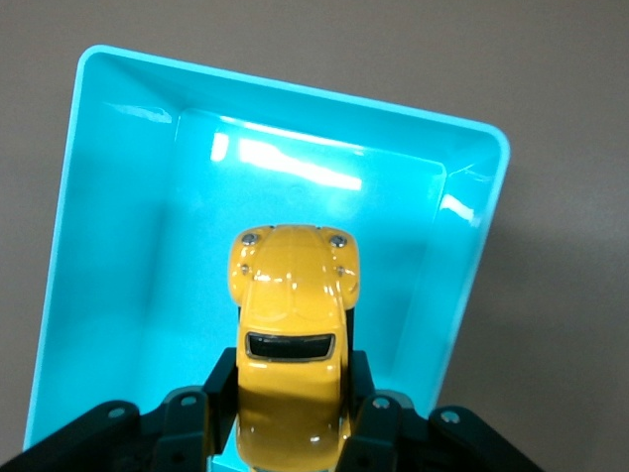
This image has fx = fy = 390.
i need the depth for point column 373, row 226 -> 301 millimeters.
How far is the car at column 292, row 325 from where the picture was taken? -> 125 millimeters.
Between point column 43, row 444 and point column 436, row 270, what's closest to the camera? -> Point column 43, row 444.
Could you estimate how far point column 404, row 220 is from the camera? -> 298 millimeters.
